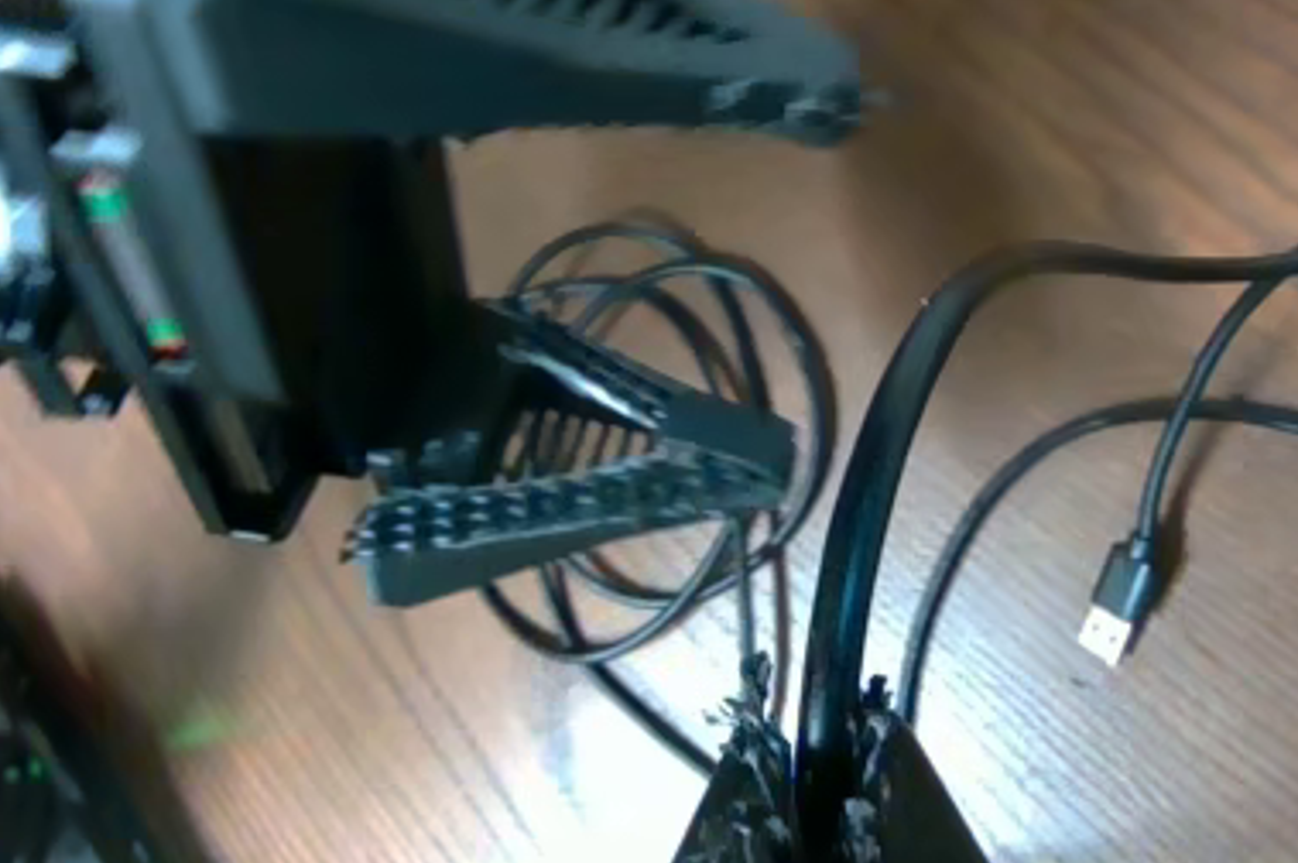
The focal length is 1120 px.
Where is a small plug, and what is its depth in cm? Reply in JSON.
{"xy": [1135, 580], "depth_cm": 29.4}
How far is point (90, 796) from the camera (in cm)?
42.6
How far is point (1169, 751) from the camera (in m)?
0.29
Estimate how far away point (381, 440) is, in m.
0.20
